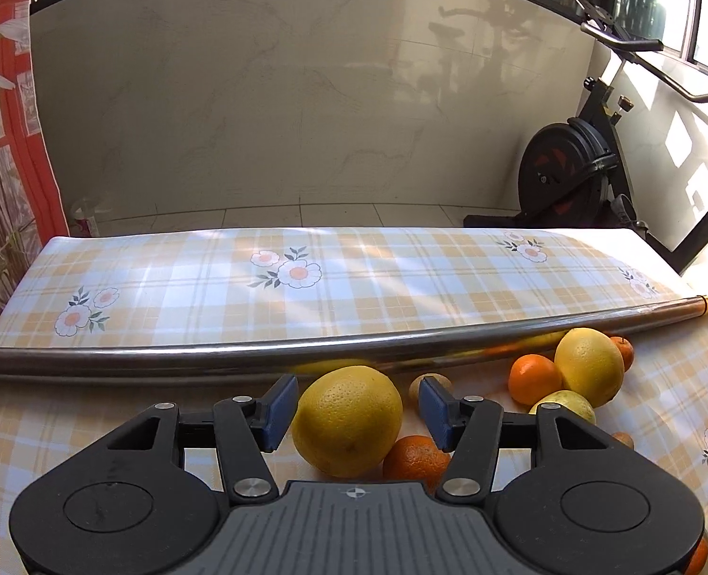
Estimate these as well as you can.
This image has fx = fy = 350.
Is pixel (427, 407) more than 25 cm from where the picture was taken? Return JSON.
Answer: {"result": false}
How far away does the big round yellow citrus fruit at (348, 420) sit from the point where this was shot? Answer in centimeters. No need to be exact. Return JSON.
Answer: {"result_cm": 16}
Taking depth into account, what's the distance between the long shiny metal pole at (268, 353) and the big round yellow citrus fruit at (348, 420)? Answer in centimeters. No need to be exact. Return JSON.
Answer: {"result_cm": 8}
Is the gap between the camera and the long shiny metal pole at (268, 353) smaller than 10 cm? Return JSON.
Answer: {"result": false}
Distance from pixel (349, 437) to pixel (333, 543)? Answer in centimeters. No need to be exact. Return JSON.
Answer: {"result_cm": 11}
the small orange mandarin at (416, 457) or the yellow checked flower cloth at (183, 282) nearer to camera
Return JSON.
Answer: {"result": "small orange mandarin"}
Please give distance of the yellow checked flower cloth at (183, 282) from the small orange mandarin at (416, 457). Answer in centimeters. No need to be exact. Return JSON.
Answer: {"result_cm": 24}
